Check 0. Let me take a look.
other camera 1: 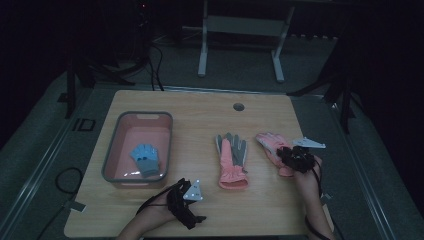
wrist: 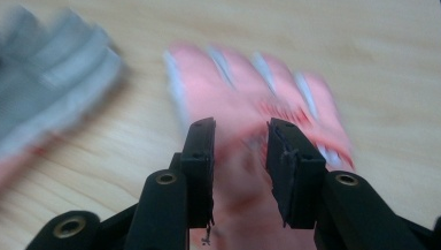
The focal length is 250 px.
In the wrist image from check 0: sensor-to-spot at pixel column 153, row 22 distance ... 10 inches
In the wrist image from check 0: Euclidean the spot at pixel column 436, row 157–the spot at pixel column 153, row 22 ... 10 inches
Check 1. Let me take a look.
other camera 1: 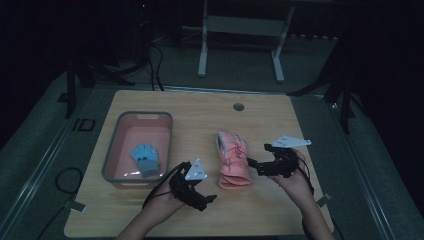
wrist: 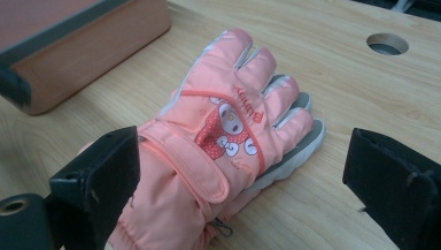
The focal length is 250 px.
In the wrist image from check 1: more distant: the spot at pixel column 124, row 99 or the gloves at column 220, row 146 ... The spot at pixel column 124, row 99
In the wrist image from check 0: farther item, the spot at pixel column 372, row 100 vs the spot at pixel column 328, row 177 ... The spot at pixel column 372, row 100
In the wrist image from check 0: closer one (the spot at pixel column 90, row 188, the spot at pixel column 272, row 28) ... The spot at pixel column 90, row 188
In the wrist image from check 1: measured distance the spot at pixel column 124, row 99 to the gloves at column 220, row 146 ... 7 inches
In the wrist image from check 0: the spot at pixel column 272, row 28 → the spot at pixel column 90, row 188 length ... 8 inches
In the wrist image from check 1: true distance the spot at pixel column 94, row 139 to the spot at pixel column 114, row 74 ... 4 inches
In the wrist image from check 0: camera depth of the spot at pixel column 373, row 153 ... 6 inches
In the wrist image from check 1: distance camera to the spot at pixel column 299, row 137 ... 8 inches
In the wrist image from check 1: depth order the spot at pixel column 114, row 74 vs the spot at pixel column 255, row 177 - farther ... The spot at pixel column 114, row 74
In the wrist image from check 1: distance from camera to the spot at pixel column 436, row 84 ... 11 inches
